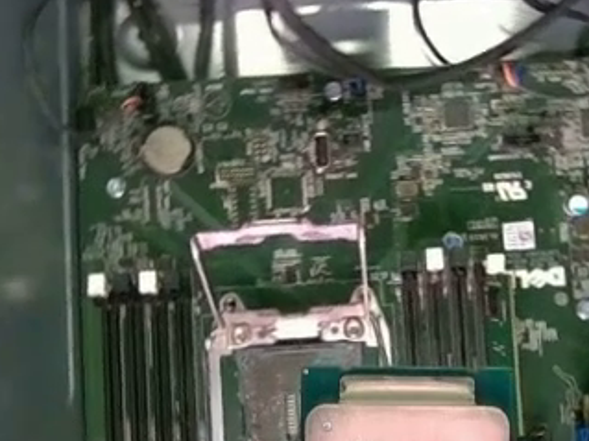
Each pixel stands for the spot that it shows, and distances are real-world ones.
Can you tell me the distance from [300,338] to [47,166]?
122 mm

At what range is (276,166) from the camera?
313 mm

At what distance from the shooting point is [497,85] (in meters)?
0.30

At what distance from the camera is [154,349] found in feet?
1.02

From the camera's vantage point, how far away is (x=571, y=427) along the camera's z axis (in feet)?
0.98

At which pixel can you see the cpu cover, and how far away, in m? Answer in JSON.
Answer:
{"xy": [301, 327], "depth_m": 0.303}

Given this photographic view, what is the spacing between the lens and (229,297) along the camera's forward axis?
312 millimetres

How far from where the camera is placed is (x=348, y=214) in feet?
1.01

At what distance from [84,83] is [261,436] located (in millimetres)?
169

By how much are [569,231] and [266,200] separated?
0.420ft

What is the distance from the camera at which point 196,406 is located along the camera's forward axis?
312 millimetres

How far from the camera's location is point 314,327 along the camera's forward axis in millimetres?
302

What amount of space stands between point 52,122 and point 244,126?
76mm

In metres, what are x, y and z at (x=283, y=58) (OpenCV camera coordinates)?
(-0.005, -0.073, 0.326)

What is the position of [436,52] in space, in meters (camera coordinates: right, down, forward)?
(0.061, -0.073, 0.309)

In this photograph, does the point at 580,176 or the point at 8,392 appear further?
the point at 580,176

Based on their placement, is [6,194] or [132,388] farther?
[132,388]

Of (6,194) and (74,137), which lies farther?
(74,137)
